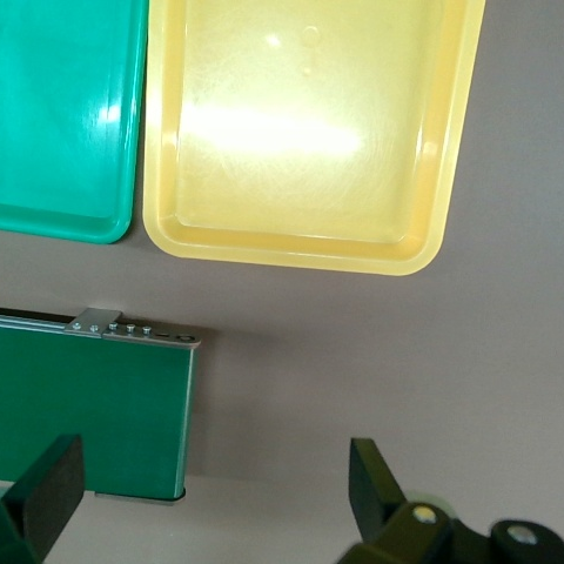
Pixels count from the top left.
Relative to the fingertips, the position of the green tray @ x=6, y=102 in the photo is higher.
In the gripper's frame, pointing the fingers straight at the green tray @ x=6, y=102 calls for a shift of 20.5 cm to the left and 19.3 cm up.
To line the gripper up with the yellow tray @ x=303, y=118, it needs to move 6.0 cm to the right.
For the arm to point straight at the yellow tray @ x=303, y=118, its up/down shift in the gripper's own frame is 17.8 cm up.
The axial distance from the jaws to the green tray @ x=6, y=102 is 26.4 cm.
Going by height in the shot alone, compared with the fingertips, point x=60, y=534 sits lower.
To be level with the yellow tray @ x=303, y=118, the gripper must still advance 26.0 cm.
